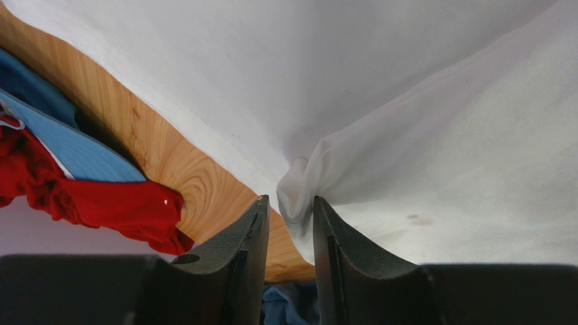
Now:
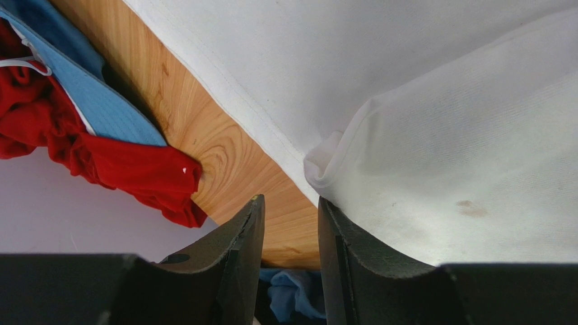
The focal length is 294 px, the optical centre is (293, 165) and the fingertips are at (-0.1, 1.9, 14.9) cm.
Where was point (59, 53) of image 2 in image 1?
[31, 108]
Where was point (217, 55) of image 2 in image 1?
[182, 99]
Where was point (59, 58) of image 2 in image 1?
[31, 113]
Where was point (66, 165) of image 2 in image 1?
[47, 211]
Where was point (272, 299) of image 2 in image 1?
[265, 315]
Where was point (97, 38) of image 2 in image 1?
[67, 88]
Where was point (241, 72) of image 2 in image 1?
[206, 112]
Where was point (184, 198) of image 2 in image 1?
[169, 228]
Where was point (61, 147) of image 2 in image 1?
[40, 194]
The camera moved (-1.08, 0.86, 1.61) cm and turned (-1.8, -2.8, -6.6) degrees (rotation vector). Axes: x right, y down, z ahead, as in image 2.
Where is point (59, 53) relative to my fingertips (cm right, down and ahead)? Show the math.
Same point in image 1: (31, 108)
Lens distortion: small
Corrected for the turn = (31, 108) rotated by (1.8, 2.8, 6.6) degrees = (62, 73)
Shift in y = 73 - 53 = 20 px
Pixels from centre = 73 - 165 = -92 px
Depth = (focal length * move down - pixels from centre * move ahead) / shift = (294 * 0.86 - (-92) * 1.61) / 20 = (252.84 - (-148.12)) / 20 = 400.96 / 20 = 20.0 cm
Right of the camera: about -16.1 cm
Down from the camera: about -7.8 cm
From the fingertips = (right, down, depth) - fingertips = (-16.1, -7.8, 20.0) - (-0.1, 1.9, 14.9) = (-16.0, -9.7, 5.1) cm
Would closing now pinch that exact spot? no
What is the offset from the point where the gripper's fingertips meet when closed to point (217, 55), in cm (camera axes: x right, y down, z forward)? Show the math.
Same point in image 1: (182, 99)
Lens distortion: small
Corrected for the turn = (182, 99) rotated by (1.8, 2.8, 6.6) degrees = (206, 79)
Shift in y = 79 - 55 = 24 px
Pixels from centre = 79 - 165 = -86 px
Depth = (focal length * move down - pixels from centre * move ahead) / shift = (294 * 0.86 - (-86) * 1.61) / 24 = (252.84 - (-138.46)) / 24 = 391.3 / 24 = 16.3 cm
Right of the camera = (x - centre x) * depth / focal length = (217 - 293) * 16.3 / 294 = -4.2 cm
Down from the camera = (y - centre y) * depth / focal length = (55 - 165) * 16.3 / 294 = -6.1 cm
From the fingertips = (right, down, depth) - fingertips = (-4.2, -6.1, 16.3) - (-0.1, 1.9, 14.9) = (-4.1, -8.0, 1.4) cm
Would closing now pinch that exact spot? no
